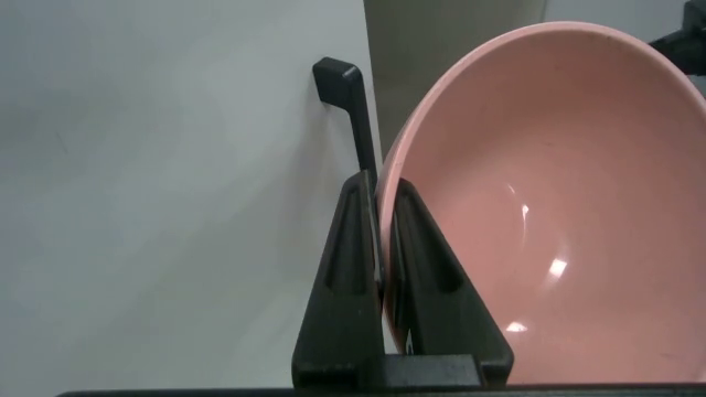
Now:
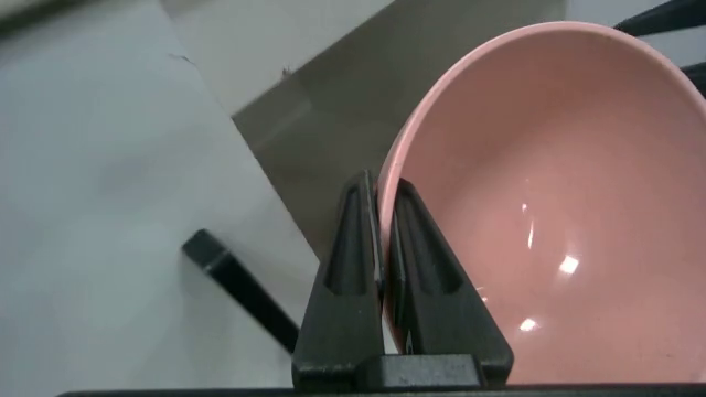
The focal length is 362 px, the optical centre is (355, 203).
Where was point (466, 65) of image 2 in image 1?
on the gripper
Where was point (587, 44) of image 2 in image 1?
on the gripper
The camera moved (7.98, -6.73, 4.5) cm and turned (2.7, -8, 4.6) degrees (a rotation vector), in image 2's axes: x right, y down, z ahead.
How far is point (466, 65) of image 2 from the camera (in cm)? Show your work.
Match in image 1: it moves with the camera, so can't triangulate
Depth by eye ≈ 10.5 cm
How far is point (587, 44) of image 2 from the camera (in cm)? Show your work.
Match in image 1: it moves with the camera, so can't triangulate
Depth by eye ≈ 11.0 cm
